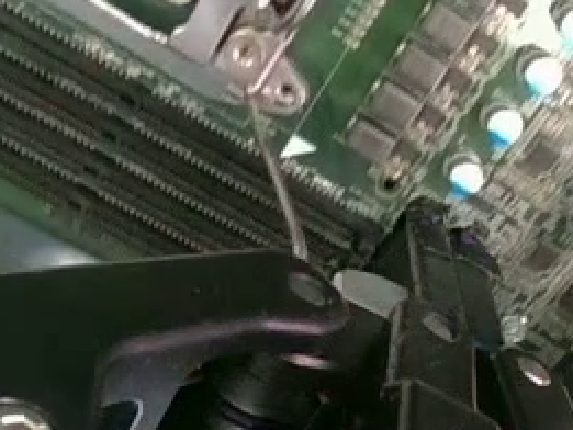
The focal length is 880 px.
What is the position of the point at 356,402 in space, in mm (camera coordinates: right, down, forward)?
(9, 25, 113)

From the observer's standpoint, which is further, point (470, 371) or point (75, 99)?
point (75, 99)

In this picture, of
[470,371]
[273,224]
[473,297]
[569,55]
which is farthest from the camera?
[273,224]

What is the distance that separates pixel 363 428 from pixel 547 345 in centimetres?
13.9

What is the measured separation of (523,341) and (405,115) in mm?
72

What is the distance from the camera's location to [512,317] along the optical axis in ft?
0.73

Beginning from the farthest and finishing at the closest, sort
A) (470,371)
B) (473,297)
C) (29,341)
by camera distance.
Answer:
(473,297), (470,371), (29,341)

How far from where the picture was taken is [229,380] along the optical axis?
107 mm

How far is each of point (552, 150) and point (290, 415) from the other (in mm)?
119

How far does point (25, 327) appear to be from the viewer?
0.08m

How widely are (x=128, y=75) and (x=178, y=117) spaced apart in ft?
0.05

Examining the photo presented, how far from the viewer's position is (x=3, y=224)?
0.726ft

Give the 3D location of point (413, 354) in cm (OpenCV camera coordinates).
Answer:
(1.6, 1.8, 10.8)

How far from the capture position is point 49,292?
89 millimetres

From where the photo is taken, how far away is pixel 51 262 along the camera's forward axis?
8.72 inches

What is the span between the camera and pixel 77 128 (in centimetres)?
21.2

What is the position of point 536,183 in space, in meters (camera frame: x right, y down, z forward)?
(0.060, -0.008, 0.207)

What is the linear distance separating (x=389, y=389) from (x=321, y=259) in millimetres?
121

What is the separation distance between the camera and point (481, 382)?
0.12 meters

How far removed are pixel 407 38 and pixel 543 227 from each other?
57 mm

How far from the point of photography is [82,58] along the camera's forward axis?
206mm

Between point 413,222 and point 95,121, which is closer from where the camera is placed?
point 413,222
